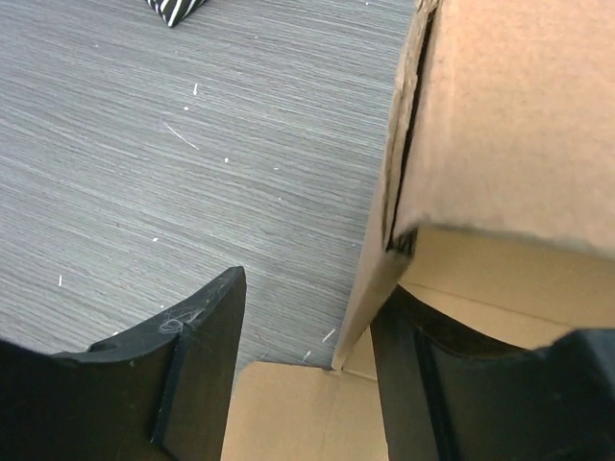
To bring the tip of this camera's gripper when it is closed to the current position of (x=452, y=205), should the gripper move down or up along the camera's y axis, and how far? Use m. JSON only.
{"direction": "up", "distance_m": 0.022}

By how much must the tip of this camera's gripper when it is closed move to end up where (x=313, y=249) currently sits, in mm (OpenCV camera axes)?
(6, -6, 92)

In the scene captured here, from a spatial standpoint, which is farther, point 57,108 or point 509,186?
point 57,108

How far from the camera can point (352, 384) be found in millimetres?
216

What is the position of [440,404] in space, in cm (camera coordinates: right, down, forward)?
(2.4, 3.2, 6.9)

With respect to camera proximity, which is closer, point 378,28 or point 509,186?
point 509,186

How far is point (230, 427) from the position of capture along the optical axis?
215 millimetres

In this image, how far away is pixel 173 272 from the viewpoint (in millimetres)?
246

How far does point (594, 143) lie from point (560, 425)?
0.183 ft

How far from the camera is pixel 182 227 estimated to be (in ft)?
0.834

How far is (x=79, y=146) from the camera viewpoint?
0.280m

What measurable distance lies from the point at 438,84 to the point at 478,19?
0.021 metres

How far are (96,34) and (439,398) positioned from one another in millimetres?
368

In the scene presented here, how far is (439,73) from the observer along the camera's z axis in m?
0.082

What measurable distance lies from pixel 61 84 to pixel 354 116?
0.234m

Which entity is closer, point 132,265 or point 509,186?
point 509,186

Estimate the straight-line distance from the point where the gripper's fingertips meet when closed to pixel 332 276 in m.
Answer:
0.089

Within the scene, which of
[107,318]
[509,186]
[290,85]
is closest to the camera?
[509,186]

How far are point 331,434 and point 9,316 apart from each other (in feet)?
0.730

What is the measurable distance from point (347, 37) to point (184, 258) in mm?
203

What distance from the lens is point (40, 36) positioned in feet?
1.030

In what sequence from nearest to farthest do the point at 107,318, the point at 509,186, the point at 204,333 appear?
the point at 509,186
the point at 204,333
the point at 107,318

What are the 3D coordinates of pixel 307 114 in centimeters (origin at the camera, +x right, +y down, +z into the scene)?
(-0.1, -8.4, 27.0)

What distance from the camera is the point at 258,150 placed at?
0.870ft

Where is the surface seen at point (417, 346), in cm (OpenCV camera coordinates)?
(2.4, 2.5, 8.2)

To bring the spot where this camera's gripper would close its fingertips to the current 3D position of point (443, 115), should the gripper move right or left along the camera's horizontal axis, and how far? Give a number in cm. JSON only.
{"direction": "right", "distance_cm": 3.0}

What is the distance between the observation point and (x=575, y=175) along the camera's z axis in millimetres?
69
